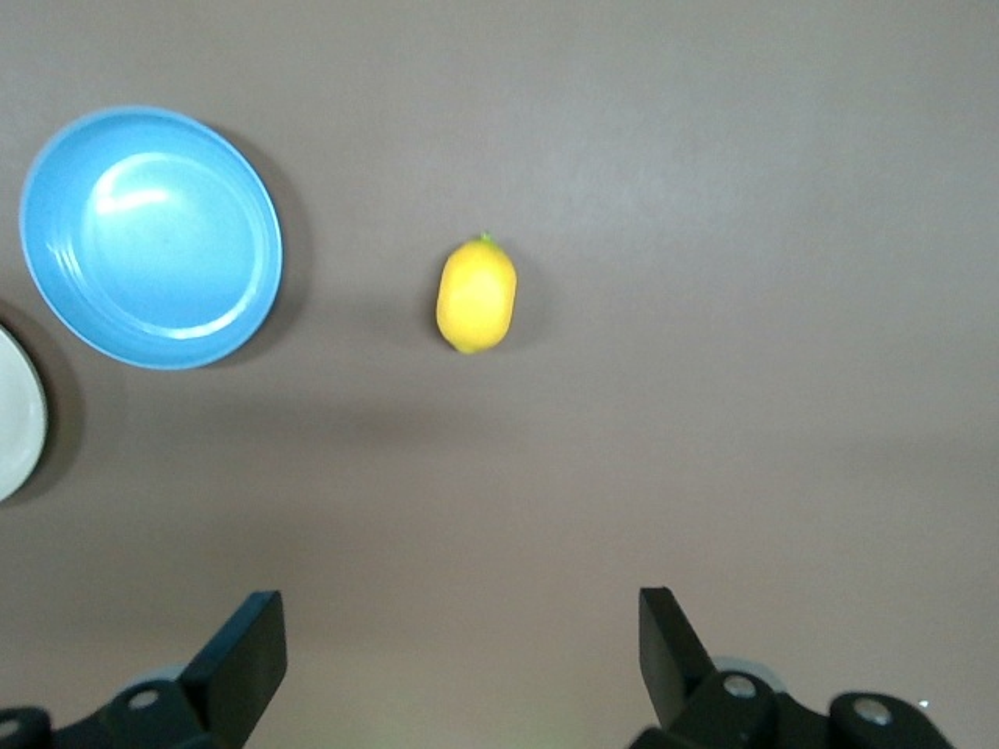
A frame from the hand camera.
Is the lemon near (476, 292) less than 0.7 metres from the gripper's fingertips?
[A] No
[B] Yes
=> B
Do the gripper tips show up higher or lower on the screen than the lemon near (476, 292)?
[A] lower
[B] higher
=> A
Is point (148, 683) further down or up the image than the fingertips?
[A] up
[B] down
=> B
